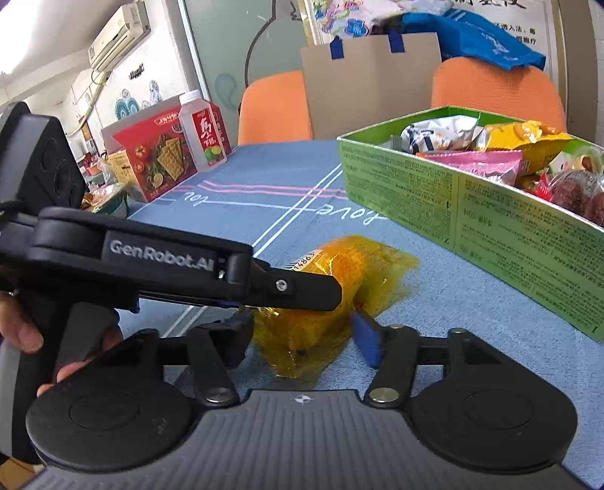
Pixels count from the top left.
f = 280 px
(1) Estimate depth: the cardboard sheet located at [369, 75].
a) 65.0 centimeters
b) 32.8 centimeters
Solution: a
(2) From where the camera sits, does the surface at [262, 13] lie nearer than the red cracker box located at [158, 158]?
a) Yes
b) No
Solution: b
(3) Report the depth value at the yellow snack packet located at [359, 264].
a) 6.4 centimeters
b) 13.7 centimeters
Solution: b
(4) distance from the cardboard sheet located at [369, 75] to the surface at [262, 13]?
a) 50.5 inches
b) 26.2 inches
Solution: b
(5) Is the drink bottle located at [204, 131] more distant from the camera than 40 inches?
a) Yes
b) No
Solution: b
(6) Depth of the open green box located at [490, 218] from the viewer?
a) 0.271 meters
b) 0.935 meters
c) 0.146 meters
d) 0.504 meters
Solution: c
